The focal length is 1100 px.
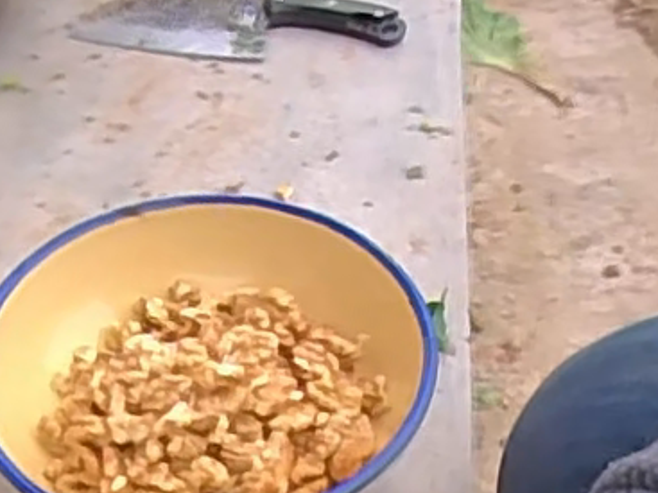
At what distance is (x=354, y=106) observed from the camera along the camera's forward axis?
30.13 inches

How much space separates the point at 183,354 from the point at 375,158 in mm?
284

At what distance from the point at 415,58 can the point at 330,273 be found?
0.320 meters

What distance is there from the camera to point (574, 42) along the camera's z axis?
4.734ft

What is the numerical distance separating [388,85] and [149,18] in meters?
0.193

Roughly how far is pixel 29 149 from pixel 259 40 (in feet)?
0.668

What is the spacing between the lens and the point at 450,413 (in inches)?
21.60

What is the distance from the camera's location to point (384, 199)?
2.247 feet

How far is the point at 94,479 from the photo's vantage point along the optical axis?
1.446ft

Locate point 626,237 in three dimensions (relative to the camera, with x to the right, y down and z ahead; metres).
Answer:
(0.299, -0.010, 1.123)

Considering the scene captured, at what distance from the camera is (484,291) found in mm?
1040

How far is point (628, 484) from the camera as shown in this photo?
30.0cm

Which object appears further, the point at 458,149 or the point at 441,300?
the point at 458,149

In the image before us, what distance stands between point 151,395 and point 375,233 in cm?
24.3

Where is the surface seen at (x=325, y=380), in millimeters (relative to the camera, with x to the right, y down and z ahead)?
(-2, 59, 483)

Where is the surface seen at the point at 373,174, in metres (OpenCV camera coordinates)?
(0.028, -0.046, 0.705)

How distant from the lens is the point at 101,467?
438 mm

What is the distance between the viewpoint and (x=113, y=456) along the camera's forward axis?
441 mm

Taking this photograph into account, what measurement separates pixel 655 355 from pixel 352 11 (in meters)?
0.509
